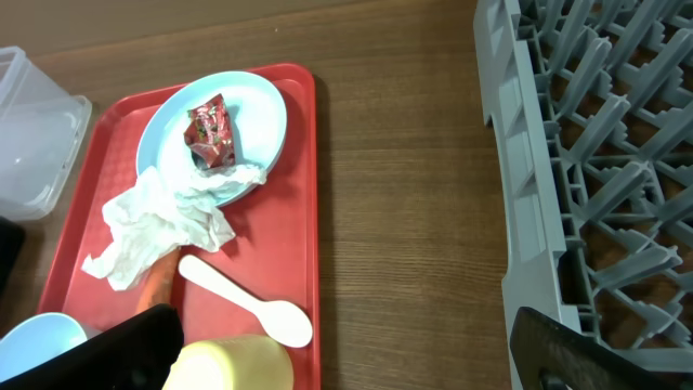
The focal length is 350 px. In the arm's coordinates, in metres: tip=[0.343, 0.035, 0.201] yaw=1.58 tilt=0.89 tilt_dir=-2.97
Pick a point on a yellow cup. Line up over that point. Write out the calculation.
Yellow cup: pixel (239, 363)
Spot straight below the gripper: (394, 349)
Gap right in the picture: about -0.097 m
Gap up in the picture: about -0.011 m
Picture right, in the arm's axes = (cos(yaw), sin(yaw)) = (cos(1.58), sin(1.58)) = (-0.009, 1.000)
Picture up, in the arm's axes = (-sin(yaw), cos(yaw)) = (-1.000, -0.009)
Move = gap right * picture right + gap up * picture up = -0.097 * (-0.009, 1.000) + (-0.011) * (-1.000, -0.009) = (0.012, -0.097) m
Goal = tip + move = (0.343, 0.035) + (0.012, -0.097) = (0.355, -0.062) m
Distance to move = sqrt(0.012^2 + (-0.097)^2) = 0.098 m
Lined up to begin with (within 0.02 m)? 0.098 >= 0.02, so no
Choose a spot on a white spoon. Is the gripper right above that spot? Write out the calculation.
White spoon: pixel (285, 321)
Spot straight below the gripper: (394, 349)
Gap right in the picture: about -0.090 m
Gap up in the picture: about 0.022 m
Picture right, in the arm's axes = (cos(yaw), sin(yaw)) = (cos(1.58), sin(1.58)) = (-0.009, 1.000)
Picture up, in the arm's axes = (-sin(yaw), cos(yaw)) = (-1.000, -0.009)
Move = gap right * picture right + gap up * picture up = -0.090 * (-0.009, 1.000) + 0.022 * (-1.000, -0.009) = (-0.021, -0.090) m
Goal = tip + move = (0.343, 0.035) + (-0.021, -0.090) = (0.322, -0.055) m
Distance to move = sqrt((-0.021)^2 + (-0.090)^2) = 0.092 m
Lined up (within 0.02 m)? 0.092 >= 0.02, so no
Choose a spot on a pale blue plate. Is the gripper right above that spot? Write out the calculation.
Pale blue plate: pixel (253, 101)
Spot straight below the gripper: (394, 349)
Gap right in the picture: about -0.151 m
Gap up in the picture: about 0.268 m
Picture right, in the arm's axes = (cos(yaw), sin(yaw)) = (cos(1.58), sin(1.58)) = (-0.009, 1.000)
Picture up, in the arm's axes = (-sin(yaw), cos(yaw)) = (-1.000, -0.009)
Move = gap right * picture right + gap up * picture up = -0.151 * (-0.009, 1.000) + 0.268 * (-1.000, -0.009) = (-0.267, -0.153) m
Goal = tip + move = (0.343, 0.035) + (-0.267, -0.153) = (0.076, -0.118) m
Distance to move = sqrt((-0.267)^2 + (-0.153)^2) = 0.308 m
Lined up (within 0.02 m)? 0.308 >= 0.02, so no
